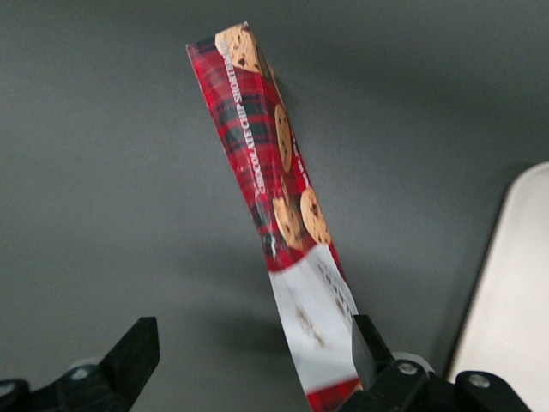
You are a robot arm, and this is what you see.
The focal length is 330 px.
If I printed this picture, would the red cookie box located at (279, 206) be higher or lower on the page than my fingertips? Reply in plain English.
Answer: The red cookie box located at (279, 206) is higher in the picture.
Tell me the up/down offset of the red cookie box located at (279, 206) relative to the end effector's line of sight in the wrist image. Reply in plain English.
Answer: To bring the jaws onto the red cookie box located at (279, 206) vertically in the wrist view, the gripper should travel 49 mm up.
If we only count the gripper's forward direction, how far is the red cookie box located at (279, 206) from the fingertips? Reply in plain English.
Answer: Projected onto the approach axis, the distance from the fingertips to the red cookie box located at (279, 206) comes to 39 mm.
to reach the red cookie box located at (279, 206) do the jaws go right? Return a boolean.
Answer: True
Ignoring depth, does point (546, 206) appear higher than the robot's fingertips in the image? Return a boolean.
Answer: True.
